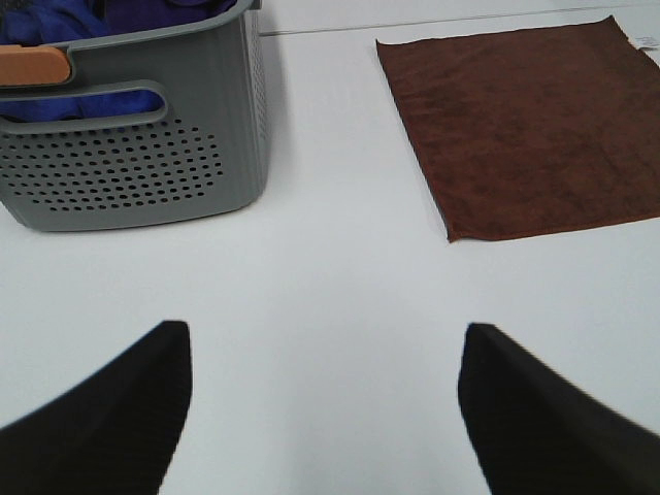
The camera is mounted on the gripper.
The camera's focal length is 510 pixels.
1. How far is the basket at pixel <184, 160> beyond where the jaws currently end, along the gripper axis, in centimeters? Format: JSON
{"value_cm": 29.8}
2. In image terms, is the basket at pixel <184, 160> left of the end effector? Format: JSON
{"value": true}
